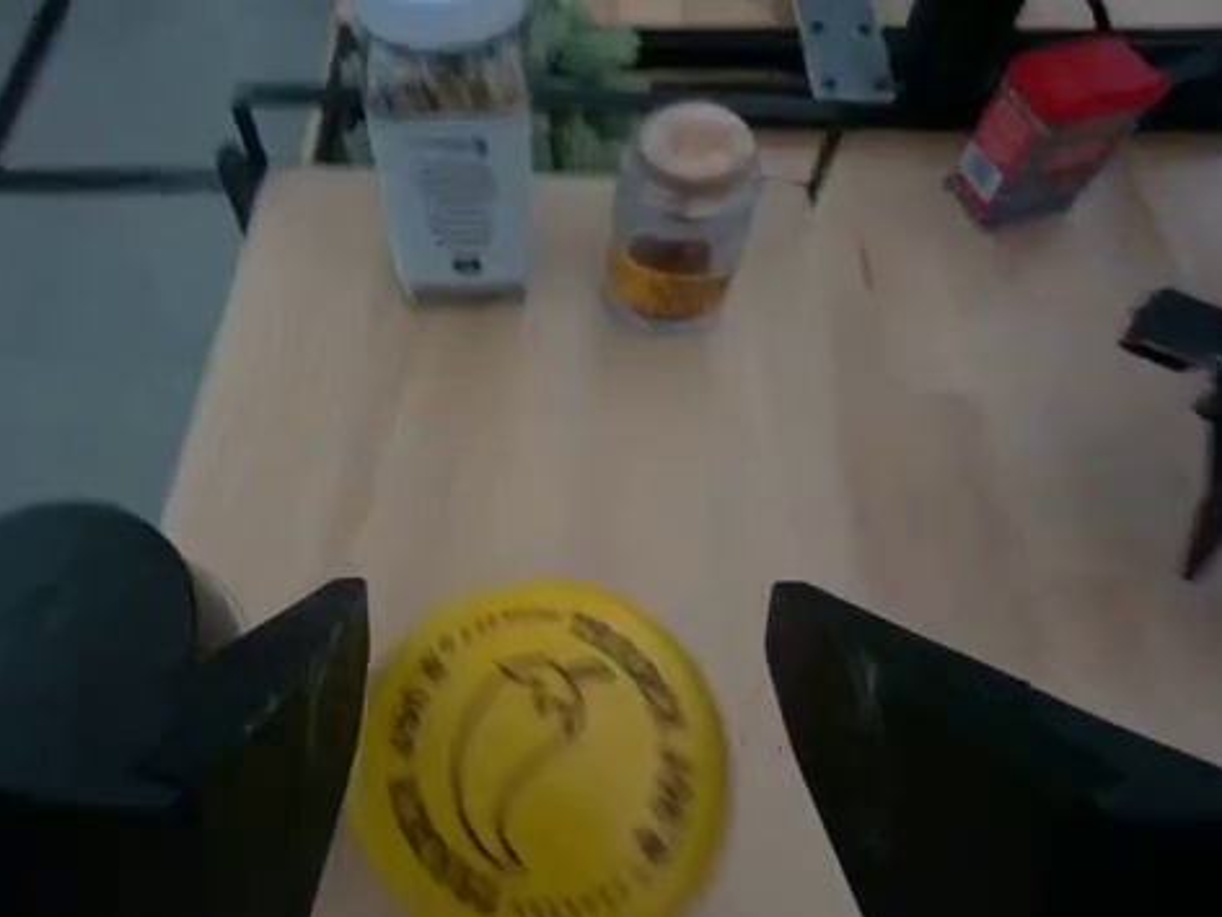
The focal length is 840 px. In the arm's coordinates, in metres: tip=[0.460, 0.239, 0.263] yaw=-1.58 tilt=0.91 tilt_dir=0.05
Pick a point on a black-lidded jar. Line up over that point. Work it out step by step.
Black-lidded jar: pixel (27, 646)
Spot straight below the gripper: (574, 620)
Gap right in the picture ≈ -0.068 m
Gap up in the picture ≈ -0.006 m
Picture right, in the arm's axes = (cos(yaw), sin(yaw)) = (cos(-1.58), sin(-1.58)) = (-0.009, -1.000)
Picture up, in the arm's axes = (-sin(yaw), cos(yaw)) = (1.000, -0.009)
Move = gap right × picture right + gap up × picture up = -0.068 × (-0.009, -1.000) + (-0.006) × (1.000, -0.009) = (-0.005, 0.068) m
Target = tip + move = (0.460, 0.239) + (-0.005, 0.068) = (0.455, 0.307) m
Length of the move = √((-0.005)² + 0.068²) = 0.068 m
Lined up already (within 0.02 m)? 0.068 ≥ 0.02, so no
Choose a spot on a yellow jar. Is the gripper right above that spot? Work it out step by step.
Yellow jar: pixel (539, 752)
Spot straight below the gripper: (574, 620)
Gap right in the picture ≈ -0.005 m
Gap up in the picture ≈ -0.019 m
Picture right, in the arm's axes = (cos(yaw), sin(yaw)) = (cos(-1.58), sin(-1.58)) = (-0.009, -1.000)
Picture up, in the arm's axes = (-sin(yaw), cos(yaw)) = (1.000, -0.009)
Move = gap right × picture right + gap up × picture up = -0.005 × (-0.009, -1.000) + (-0.019) × (1.000, -0.009) = (-0.019, 0.005) m
Target = tip + move = (0.460, 0.239) + (-0.019, 0.005) = (0.441, 0.244) m
Length of the move = √((-0.019)² + 0.005²) = 0.01965 m
Lined up (within 0.02 m)? 0.01965 < 0.02, so yes
